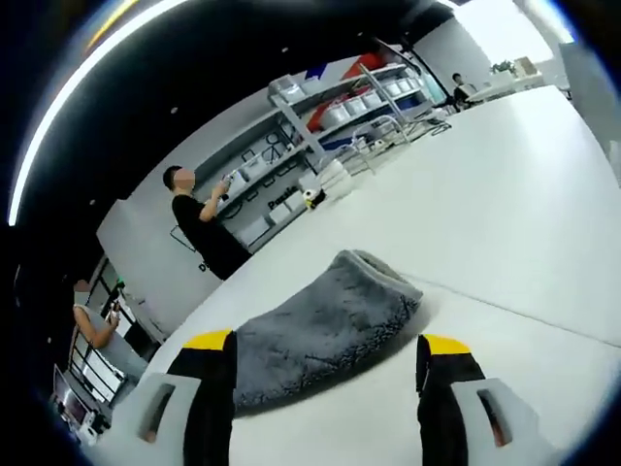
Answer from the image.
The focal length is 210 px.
Depth estimate for the point at x=411, y=189, please. Report lengths in meters.
approx. 0.36 meters
Depth estimate for the point at x=354, y=297, please. Report lengths in meters.
approx. 0.18 meters
Depth estimate for the point at x=301, y=130, please. Report lengths in meters.
approx. 2.04 meters
